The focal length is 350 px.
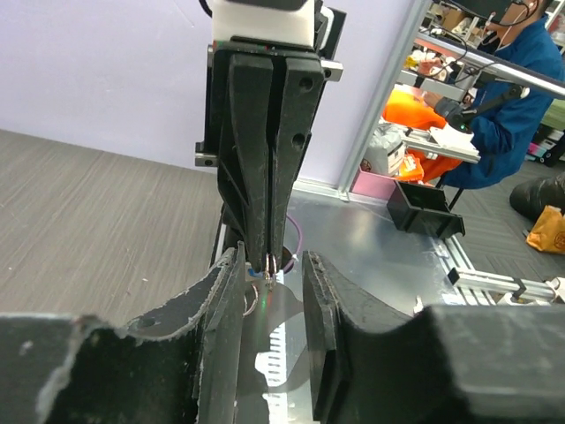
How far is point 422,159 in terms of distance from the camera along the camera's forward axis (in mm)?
1342

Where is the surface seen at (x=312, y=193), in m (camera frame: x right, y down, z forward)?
(0.073, -0.050, 0.874)

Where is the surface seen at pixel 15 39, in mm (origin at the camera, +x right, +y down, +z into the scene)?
(-536, -349, 687)

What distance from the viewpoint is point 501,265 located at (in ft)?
7.38

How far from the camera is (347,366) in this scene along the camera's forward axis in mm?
55

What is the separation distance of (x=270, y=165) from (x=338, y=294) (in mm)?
122

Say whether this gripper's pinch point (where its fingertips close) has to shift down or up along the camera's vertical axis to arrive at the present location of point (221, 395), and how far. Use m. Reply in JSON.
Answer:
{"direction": "down", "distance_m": 0.022}

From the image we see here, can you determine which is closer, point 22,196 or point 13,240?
point 13,240

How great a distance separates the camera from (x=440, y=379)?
0.03 m

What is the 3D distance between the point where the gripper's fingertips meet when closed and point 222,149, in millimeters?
101

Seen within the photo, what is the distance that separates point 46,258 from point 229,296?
1.866ft

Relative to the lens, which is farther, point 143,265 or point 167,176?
point 167,176

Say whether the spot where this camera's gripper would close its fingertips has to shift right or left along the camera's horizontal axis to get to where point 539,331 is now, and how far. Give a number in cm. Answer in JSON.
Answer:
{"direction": "right", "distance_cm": 2.8}

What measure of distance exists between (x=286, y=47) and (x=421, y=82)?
0.77 meters

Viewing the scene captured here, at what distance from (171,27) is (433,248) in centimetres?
74.3

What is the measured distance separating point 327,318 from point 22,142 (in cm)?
90.9

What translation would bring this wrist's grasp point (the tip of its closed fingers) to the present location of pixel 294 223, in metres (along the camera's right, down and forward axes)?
(0.028, 0.004, 0.612)

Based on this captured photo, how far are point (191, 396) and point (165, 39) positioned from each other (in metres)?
0.77

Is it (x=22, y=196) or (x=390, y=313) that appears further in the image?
(x=22, y=196)

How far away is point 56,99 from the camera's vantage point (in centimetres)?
75.8

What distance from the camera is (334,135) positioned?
836 mm

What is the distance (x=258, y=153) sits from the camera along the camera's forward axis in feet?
0.64

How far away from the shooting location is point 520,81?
762mm

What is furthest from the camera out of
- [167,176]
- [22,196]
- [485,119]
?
[485,119]

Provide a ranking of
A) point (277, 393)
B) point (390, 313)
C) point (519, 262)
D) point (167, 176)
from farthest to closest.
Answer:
point (519, 262) > point (167, 176) > point (277, 393) > point (390, 313)

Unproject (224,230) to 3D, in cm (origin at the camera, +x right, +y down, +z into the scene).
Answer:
(-11.5, 3.4, 68.4)

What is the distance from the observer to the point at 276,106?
19.6cm
